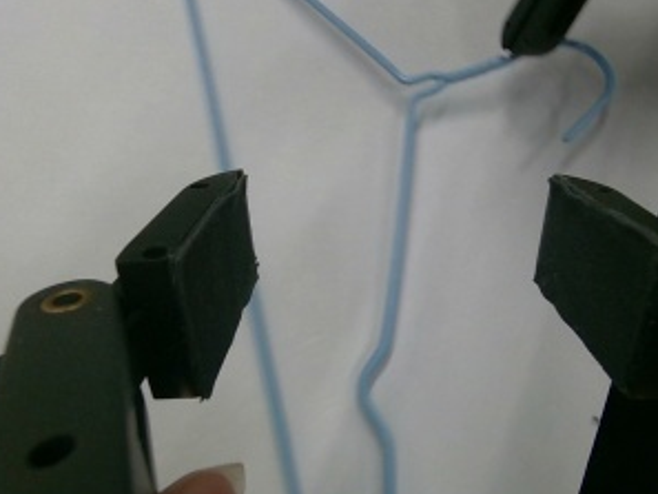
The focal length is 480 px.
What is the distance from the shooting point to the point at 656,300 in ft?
0.238

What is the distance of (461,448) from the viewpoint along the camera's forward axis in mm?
185

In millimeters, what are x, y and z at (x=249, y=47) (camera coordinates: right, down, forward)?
(-44, -113, 278)

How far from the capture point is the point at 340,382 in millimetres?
198

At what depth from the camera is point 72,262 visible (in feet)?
0.735

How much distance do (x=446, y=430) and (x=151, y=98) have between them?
220mm

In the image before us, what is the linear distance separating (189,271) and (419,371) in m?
0.141

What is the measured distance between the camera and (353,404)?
0.637 feet

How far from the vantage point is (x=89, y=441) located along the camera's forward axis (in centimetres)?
5.4

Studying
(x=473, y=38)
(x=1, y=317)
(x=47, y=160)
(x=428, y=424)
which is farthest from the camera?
(x=473, y=38)

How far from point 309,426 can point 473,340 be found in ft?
0.255

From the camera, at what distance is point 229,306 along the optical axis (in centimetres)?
9.9

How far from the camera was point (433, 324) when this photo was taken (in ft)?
0.680

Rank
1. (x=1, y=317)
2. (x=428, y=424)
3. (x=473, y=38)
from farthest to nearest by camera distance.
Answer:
(x=473, y=38)
(x=1, y=317)
(x=428, y=424)

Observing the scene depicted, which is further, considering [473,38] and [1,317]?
[473,38]

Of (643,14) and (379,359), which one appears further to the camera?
(643,14)

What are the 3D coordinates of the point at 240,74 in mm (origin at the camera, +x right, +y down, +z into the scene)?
(-48, -95, 270)

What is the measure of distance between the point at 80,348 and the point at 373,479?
0.146 metres

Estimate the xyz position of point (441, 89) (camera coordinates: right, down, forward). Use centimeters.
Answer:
(6.3, -8.7, 26.3)

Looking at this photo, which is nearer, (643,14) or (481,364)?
(481,364)

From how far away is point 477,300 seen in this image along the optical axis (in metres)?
0.211

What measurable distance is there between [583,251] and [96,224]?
0.211 metres

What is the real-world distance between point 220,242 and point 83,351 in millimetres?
34
